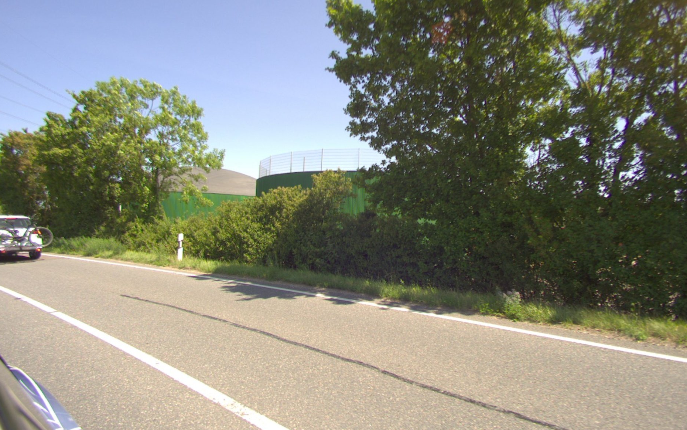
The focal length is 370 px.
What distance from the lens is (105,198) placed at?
61.0ft

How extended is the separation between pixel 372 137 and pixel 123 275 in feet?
25.1

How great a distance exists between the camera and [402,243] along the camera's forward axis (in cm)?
901

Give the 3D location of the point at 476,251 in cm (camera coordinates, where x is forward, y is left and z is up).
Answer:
(818, -292, -78)

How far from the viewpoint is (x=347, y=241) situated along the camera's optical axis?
9869 millimetres

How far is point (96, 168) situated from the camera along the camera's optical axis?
18379 millimetres

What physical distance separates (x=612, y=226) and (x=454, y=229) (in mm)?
2926

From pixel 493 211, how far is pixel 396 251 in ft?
7.88

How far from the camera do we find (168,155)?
60.8 feet

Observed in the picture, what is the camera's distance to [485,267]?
7899 millimetres

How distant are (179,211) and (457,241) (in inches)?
1299

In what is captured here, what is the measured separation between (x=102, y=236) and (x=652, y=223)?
2129cm

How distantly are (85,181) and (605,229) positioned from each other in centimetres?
2181

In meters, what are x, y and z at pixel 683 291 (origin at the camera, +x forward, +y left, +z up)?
(5.73, -5.18, -1.13)

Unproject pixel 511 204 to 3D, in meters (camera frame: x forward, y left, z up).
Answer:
(7.87, -3.54, 0.22)

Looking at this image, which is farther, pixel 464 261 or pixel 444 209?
pixel 444 209

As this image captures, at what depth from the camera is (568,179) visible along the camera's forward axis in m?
7.04

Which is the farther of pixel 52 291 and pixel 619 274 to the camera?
pixel 52 291

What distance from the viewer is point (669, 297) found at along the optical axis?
579cm

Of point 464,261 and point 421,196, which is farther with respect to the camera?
point 421,196

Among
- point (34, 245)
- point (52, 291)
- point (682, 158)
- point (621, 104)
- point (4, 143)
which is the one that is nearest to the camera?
point (682, 158)

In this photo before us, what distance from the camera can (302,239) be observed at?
1095 cm

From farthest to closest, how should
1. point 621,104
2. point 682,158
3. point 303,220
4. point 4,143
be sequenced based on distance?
point 4,143
point 303,220
point 621,104
point 682,158
